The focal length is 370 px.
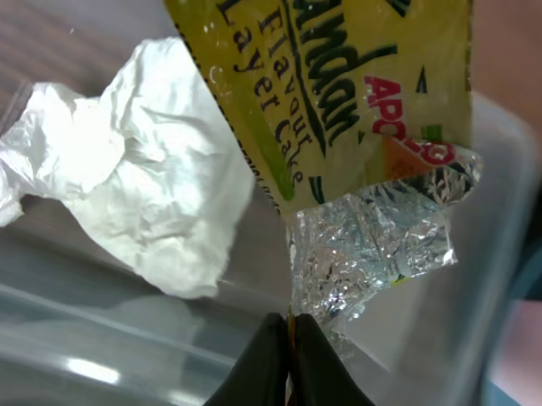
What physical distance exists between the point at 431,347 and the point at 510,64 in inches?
7.87

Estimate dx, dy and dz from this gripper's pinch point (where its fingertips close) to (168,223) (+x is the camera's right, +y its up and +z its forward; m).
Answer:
(-0.052, 0.024, 0.082)

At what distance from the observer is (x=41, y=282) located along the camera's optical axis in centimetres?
18.8

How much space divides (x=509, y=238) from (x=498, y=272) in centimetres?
2.6

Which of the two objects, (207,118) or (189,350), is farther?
(189,350)

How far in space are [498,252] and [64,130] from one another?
261 mm

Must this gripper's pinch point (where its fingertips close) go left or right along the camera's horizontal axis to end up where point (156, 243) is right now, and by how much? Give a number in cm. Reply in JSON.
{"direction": "left", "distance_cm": 5.8}

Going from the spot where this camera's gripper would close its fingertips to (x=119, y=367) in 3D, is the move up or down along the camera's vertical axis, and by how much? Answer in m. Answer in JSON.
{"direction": "down", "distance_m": 0.052}

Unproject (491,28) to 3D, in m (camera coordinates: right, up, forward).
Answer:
(0.152, 0.120, 0.245)

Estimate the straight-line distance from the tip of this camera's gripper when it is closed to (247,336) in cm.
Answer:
11.9

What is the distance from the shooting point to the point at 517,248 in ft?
0.782

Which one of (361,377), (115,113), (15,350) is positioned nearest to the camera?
(115,113)

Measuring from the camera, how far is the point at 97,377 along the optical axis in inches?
7.51

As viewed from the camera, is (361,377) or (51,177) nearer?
(51,177)

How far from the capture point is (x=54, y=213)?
19.1cm

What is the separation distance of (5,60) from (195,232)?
0.436 feet

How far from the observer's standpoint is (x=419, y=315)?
0.226 m

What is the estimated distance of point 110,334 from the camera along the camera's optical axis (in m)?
0.193

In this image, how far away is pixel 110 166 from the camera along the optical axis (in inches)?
6.57

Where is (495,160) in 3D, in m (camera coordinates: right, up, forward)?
(0.150, 0.028, 0.239)

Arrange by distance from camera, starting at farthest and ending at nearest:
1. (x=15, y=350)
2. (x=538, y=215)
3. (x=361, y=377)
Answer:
(x=538, y=215) → (x=361, y=377) → (x=15, y=350)

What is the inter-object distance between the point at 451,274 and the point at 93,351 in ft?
0.700

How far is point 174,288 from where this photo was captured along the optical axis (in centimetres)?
18.5

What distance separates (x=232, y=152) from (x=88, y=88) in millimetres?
86

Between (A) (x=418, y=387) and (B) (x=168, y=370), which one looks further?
(A) (x=418, y=387)

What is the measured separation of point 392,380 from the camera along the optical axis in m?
0.221

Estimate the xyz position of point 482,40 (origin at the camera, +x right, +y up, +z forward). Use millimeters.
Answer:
(144, 111, 243)
